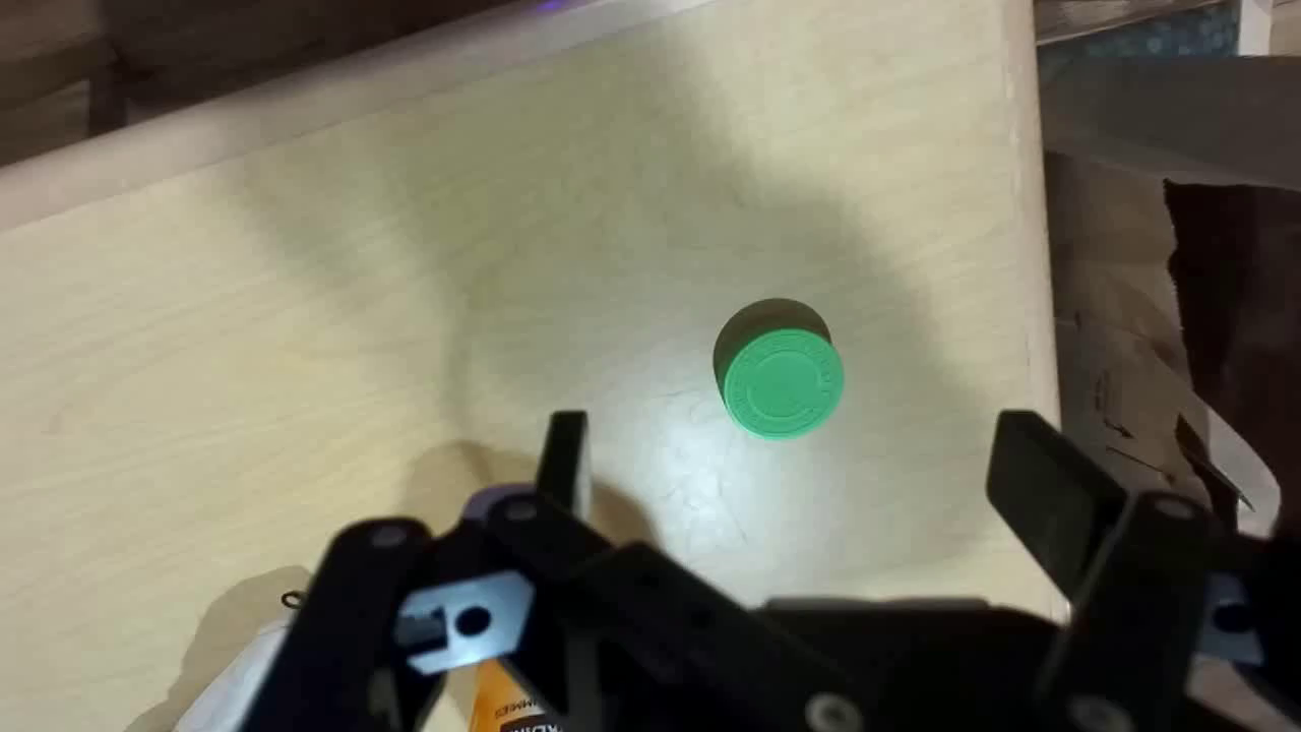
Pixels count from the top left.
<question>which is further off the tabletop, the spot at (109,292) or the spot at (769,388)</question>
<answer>The spot at (769,388)</answer>
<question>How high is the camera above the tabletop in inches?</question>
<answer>About 15.3 inches</answer>
